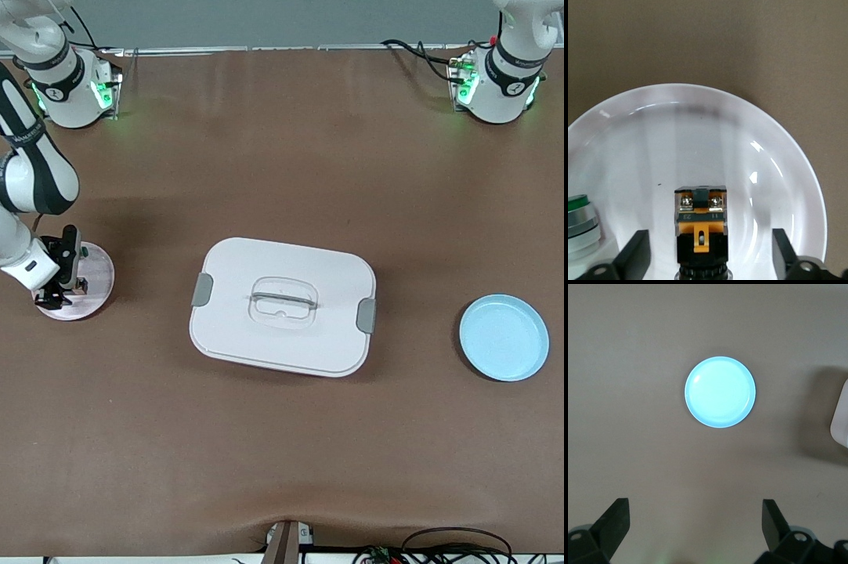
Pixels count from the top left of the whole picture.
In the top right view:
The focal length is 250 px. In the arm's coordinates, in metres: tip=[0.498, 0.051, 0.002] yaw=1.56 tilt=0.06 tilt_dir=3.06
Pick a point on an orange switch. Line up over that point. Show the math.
Orange switch: pixel (701, 230)
Going straight down, the gripper lands at: (710, 237)
Gap right in the picture ~ -0.003 m
Gap up in the picture ~ 0.016 m
Picture right, in the arm's axes = (cos(yaw), sin(yaw)) = (cos(1.56), sin(1.56)) = (0.011, 1.000)
Picture up, in the arm's axes = (-sin(yaw), cos(yaw)) = (-1.000, 0.011)
Move = gap right * picture right + gap up * picture up = -0.003 * (0.011, 1.000) + 0.016 * (-1.000, 0.011) = (-0.016, -0.003) m
Target = tip + move = (0.498, 0.051) + (-0.016, -0.003) = (0.482, 0.048) m
Distance to move = sqrt((-0.016)**2 + (-0.003)**2) = 0.016 m
Lined up before the move (within 0.02 m)? 0.016 < 0.02, so yes
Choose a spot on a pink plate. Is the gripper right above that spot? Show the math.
Pink plate: pixel (777, 184)
Going straight down, the gripper lands at: (710, 237)
Gap right in the picture ~ 0.044 m
Gap up in the picture ~ 0.034 m
Picture right, in the arm's axes = (cos(yaw), sin(yaw)) = (cos(1.56), sin(1.56)) = (0.011, 1.000)
Picture up, in the arm's axes = (-sin(yaw), cos(yaw)) = (-1.000, 0.011)
Move = gap right * picture right + gap up * picture up = 0.044 * (0.011, 1.000) + 0.034 * (-1.000, 0.011) = (-0.034, 0.044) m
Target = tip + move = (0.498, 0.051) + (-0.034, 0.044) = (0.464, 0.095) m
Distance to move = sqrt((-0.034)**2 + 0.044**2) = 0.056 m
Lined up (within 0.02 m)? 0.056 >= 0.02, so no
